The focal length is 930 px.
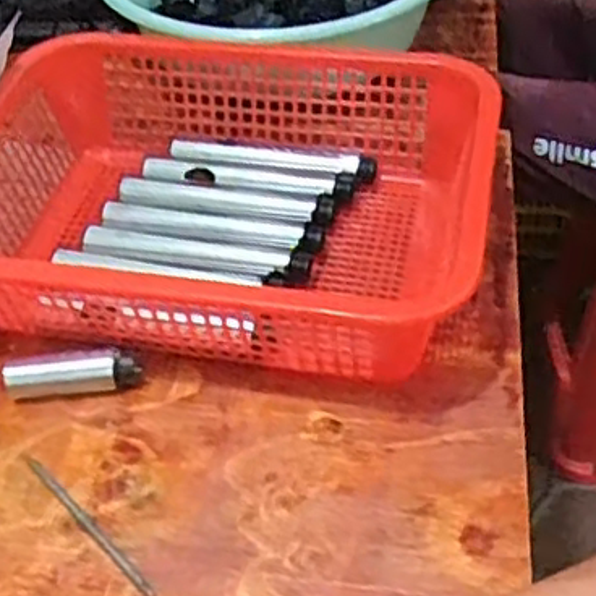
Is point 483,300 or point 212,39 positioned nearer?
point 483,300

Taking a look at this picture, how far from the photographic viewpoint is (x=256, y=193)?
63.2cm

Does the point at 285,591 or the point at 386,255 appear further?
the point at 386,255

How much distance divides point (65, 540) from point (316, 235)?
9.53 inches

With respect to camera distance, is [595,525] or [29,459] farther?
[595,525]

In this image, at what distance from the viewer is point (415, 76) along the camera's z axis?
62.0 cm

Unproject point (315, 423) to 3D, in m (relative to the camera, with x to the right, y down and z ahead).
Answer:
(0.010, 0.071, 0.529)

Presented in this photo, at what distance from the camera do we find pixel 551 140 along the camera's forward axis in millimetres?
896

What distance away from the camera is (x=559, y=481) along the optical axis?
4.122ft

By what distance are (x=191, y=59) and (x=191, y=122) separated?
0.158 ft

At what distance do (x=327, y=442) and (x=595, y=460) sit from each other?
0.80 metres

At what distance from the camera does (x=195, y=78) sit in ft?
2.18

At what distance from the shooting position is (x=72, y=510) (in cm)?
49.9

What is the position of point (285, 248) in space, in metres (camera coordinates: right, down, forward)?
(-0.008, -0.031, 0.588)

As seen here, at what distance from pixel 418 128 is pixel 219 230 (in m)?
0.16

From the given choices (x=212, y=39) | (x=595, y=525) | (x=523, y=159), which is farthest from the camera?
(x=595, y=525)

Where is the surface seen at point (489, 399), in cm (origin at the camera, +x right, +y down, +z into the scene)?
(10.9, 5.7, 53.1)

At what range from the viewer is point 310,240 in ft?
1.96

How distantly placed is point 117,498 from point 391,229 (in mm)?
254

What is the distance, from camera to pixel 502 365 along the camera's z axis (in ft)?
1.81

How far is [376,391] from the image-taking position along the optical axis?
1.747 feet

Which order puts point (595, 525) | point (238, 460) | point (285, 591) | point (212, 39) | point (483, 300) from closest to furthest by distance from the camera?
point (285, 591) < point (238, 460) < point (483, 300) < point (212, 39) < point (595, 525)
